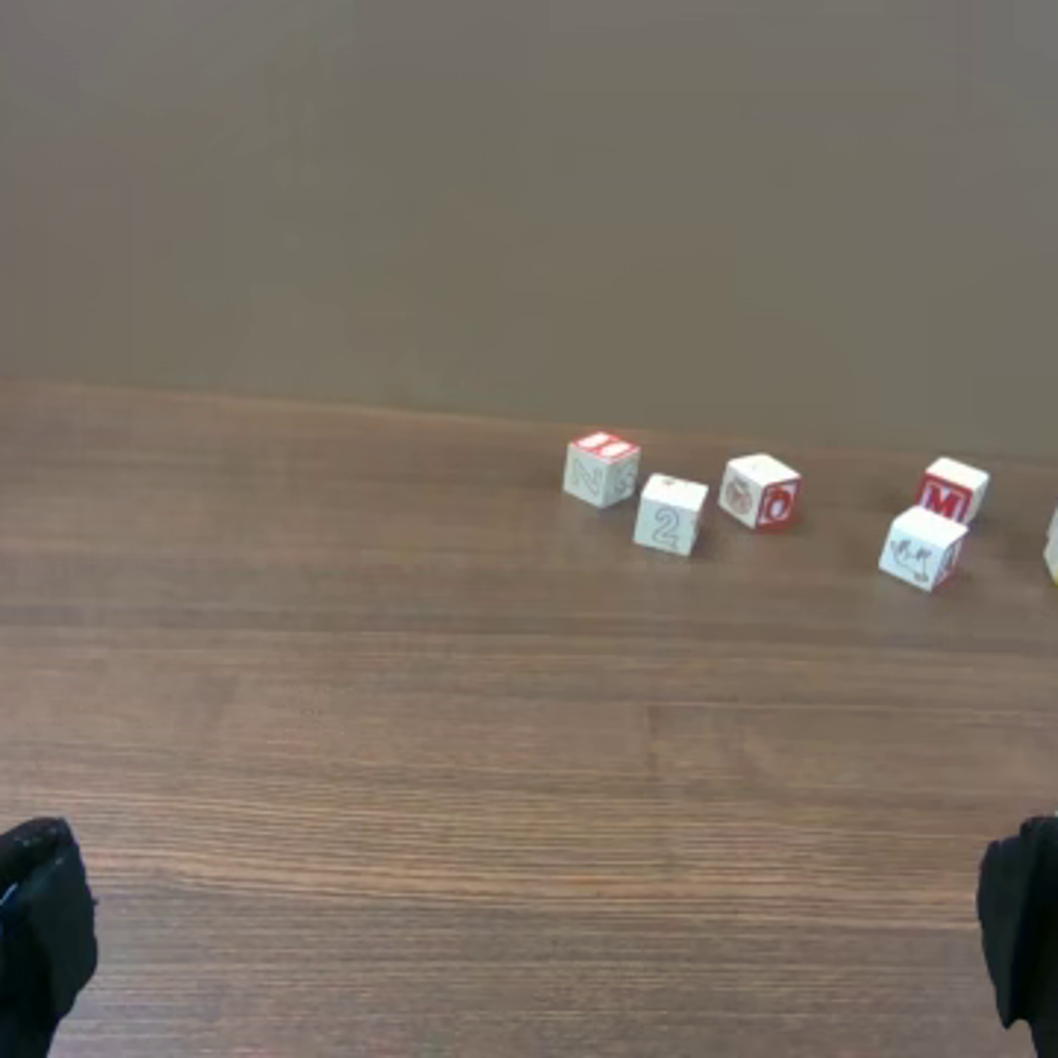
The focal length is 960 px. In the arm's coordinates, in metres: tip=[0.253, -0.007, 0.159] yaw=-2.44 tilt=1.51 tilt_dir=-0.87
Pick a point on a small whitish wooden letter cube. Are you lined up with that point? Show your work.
Small whitish wooden letter cube: at (603, 456)
Spot straight below the gripper: below the image
Offset right in the image ≈ 0.041 m
Offset up in the image ≈ 0.410 m
Image right, in the arm's axes = (cos(yaw), sin(yaw)) = (cos(-2.44), sin(-2.44)) = (-0.764, -0.645)
Image up, in the arm's axes = (-sin(yaw), cos(yaw)) = (0.645, -0.764)
Move = offset right × image right + offset up × image up = 0.041 × (-0.764, -0.645) + 0.410 × (0.645, -0.764) = (0.233, -0.340) m
New position = tip + move = (0.253, -0.007) + (0.233, -0.340) = (0.486, -0.347) m
Length of the move = √(0.233² + (-0.340)²) = 0.412 m
Lined up (within 0.02 m)? 0.412 ≥ 0.02, so no
